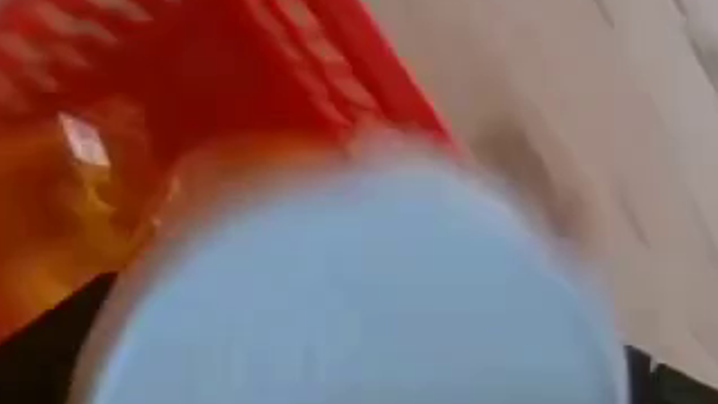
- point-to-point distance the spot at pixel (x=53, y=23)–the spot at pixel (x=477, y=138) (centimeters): 9.0
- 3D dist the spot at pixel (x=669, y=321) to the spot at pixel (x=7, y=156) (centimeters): 15.2
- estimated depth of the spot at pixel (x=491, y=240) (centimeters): 6.4
